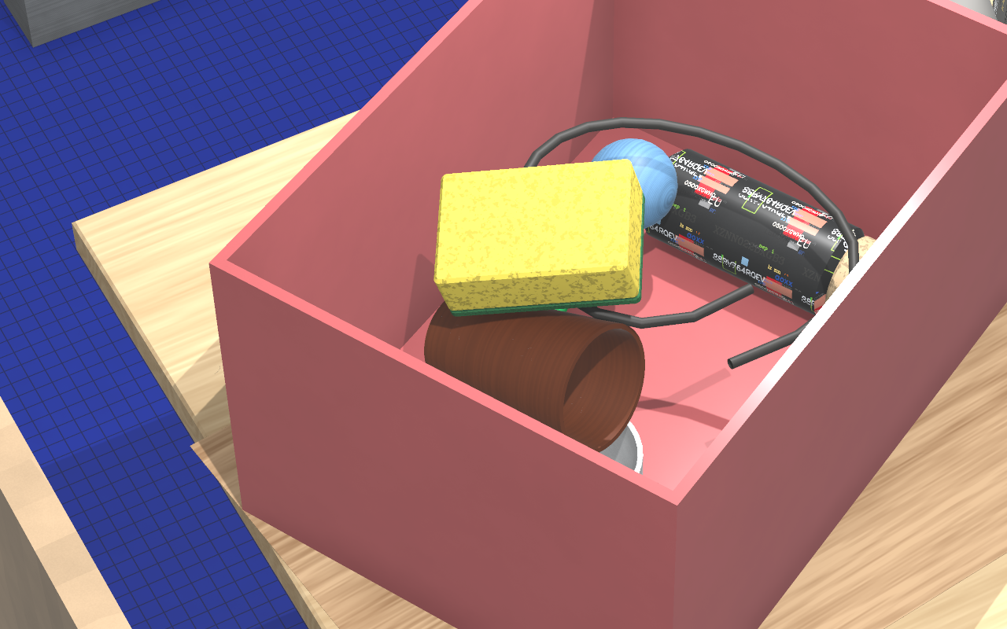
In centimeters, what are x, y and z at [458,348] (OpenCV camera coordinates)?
(-2.6, 1.9, 176.5)

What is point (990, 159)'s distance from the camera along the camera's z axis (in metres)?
1.785

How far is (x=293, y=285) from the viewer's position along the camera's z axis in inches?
69.73

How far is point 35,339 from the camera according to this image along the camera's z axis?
301.2 centimetres

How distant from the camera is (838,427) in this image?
5.759ft

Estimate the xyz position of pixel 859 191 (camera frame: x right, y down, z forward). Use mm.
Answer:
(224, -77, 1962)

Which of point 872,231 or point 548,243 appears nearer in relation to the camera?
point 548,243

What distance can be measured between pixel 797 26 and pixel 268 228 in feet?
1.241

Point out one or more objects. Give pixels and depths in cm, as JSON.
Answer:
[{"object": "sponge", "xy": [540, 238], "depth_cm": 171.4}]

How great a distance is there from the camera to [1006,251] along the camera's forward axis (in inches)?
74.78

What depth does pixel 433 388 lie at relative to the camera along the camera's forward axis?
1638 mm

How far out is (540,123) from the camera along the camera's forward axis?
77.35 inches

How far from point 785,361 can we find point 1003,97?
235 millimetres

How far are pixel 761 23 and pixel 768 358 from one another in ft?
0.674

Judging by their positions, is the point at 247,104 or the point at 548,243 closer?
the point at 548,243

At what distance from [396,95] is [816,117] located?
0.302 m

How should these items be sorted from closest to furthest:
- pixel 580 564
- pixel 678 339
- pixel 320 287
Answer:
1. pixel 580 564
2. pixel 320 287
3. pixel 678 339

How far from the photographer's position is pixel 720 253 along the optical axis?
193.2 cm
